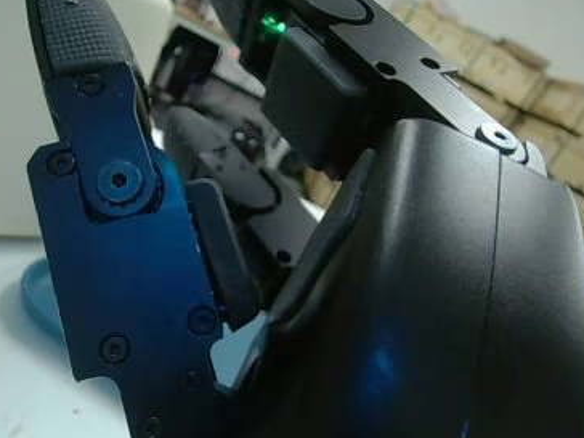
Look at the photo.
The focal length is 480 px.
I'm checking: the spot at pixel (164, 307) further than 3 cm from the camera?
Yes.
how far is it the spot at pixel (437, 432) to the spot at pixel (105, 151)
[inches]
It's about 2.4 in.
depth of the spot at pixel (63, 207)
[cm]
I'd say 7.3 cm.
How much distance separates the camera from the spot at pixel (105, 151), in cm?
That's 7.5 cm.
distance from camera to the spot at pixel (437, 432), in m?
Close to 0.054 m.
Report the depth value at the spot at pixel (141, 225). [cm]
The depth is 7.4 cm.
